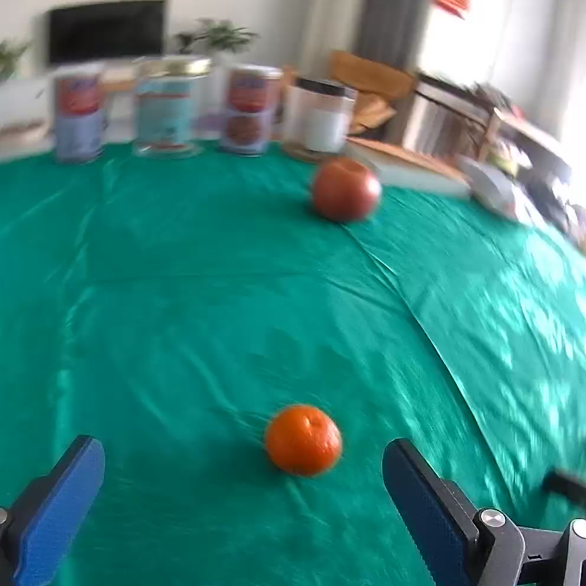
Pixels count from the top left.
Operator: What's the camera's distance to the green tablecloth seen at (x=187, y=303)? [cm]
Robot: Somewhere near 23.2 cm.
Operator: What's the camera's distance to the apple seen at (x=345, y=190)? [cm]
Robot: Somewhere near 30.2 cm.
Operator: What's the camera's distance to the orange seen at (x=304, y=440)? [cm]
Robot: Somewhere near 14.9 cm.
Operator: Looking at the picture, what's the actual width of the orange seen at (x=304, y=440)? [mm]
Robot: Looks like 35 mm.
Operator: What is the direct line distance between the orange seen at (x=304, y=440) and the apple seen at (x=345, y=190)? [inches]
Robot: ~9.6 in
